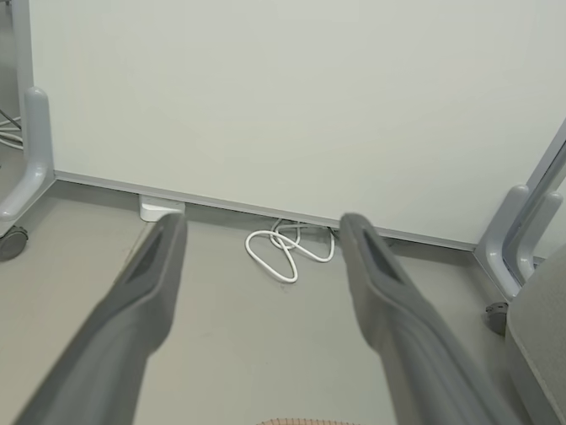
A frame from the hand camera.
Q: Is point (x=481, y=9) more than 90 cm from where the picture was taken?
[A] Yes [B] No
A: B
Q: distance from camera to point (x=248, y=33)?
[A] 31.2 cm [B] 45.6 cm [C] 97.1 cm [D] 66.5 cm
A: D
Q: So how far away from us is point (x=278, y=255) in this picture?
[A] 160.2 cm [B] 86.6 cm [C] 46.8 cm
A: B
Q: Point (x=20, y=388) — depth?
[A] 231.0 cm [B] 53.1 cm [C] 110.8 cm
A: B
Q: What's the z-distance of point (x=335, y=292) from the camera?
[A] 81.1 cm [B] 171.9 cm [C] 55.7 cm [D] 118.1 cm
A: A
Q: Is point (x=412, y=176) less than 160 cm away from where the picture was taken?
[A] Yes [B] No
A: A
